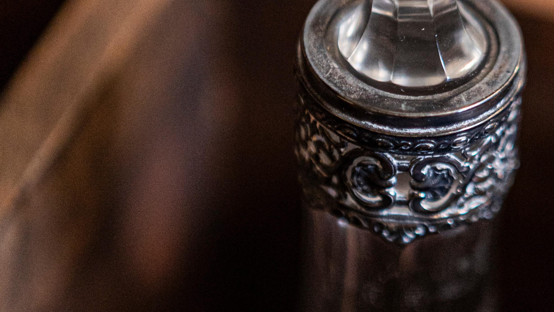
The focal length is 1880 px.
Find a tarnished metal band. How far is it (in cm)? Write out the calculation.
Location: (412, 149)
Edges: (301, 179), (520, 107)
Size in the image = √((520 - 301)² + (179 - 107)²) = 231 px
Physical size ≈ 3.6 cm
Distance = focal length · physical size / size in the image = 1880 · 3.6 / 231 = 29.3 cm
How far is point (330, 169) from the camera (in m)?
0.296
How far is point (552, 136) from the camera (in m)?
0.418
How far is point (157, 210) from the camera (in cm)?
41.0
